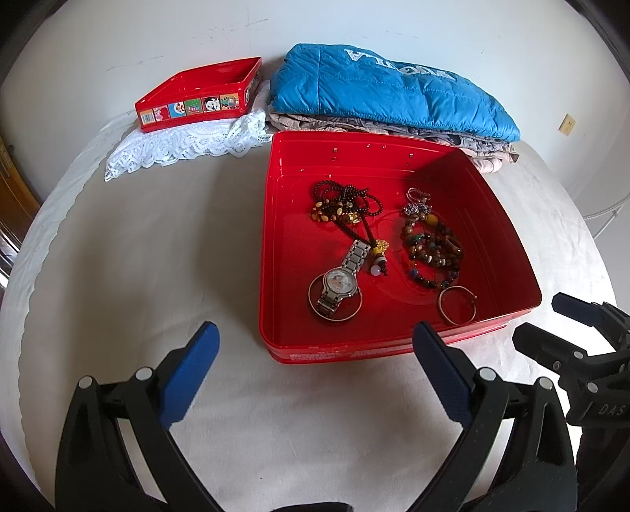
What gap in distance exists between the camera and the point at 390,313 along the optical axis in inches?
8.36

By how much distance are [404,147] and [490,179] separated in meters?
0.227

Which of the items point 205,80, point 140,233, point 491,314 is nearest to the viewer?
point 491,314

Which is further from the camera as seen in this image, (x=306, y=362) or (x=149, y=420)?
(x=306, y=362)

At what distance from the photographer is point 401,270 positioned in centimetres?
23.7

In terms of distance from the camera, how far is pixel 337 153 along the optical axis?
0.909 ft

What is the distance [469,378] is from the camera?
63 millimetres

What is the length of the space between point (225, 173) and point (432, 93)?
353 millimetres

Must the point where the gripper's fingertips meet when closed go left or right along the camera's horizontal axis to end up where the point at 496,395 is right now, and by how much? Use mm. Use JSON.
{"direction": "right", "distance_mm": 57}

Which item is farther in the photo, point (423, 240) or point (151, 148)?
point (151, 148)

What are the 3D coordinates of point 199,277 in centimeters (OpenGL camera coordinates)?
(-11.5, -1.8, -21.9)

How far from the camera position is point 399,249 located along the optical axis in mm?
251

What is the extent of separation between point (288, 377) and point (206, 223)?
0.186 metres

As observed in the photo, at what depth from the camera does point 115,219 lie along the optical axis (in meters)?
0.253

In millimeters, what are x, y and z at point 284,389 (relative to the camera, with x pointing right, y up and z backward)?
(-26, -104, -173)

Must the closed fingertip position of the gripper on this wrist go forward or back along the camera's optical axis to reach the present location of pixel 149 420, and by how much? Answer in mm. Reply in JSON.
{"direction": "back", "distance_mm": 87}

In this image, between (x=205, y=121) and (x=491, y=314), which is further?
(x=205, y=121)

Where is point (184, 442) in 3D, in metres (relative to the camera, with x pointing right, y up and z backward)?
(-0.111, -0.155, -0.137)

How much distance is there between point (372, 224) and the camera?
0.268 meters

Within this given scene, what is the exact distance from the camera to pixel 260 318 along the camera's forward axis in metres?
0.135

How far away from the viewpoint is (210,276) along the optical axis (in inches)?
8.70

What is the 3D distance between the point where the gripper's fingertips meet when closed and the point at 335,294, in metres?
0.072

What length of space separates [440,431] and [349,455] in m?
0.084

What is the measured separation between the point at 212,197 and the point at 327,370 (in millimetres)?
236

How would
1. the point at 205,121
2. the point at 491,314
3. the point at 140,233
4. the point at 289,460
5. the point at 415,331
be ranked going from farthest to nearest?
the point at 205,121, the point at 140,233, the point at 491,314, the point at 289,460, the point at 415,331

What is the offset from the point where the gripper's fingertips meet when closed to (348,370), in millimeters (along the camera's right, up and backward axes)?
(27, -57, -53)

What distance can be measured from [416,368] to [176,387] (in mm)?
189
